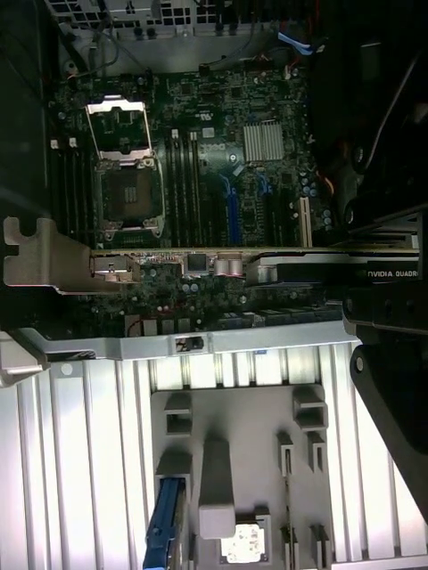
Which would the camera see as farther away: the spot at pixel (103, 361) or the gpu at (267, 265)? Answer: The spot at pixel (103, 361)
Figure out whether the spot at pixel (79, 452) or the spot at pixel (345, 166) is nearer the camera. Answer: The spot at pixel (345, 166)
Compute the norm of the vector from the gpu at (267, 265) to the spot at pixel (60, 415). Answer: 0.383 m
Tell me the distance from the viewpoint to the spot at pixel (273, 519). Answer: 0.413 m
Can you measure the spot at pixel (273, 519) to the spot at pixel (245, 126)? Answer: 0.466 m
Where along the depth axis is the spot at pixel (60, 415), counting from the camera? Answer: 0.417 m
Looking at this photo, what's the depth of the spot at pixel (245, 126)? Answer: 0.406 m
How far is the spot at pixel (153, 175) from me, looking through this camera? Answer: 0.404 m
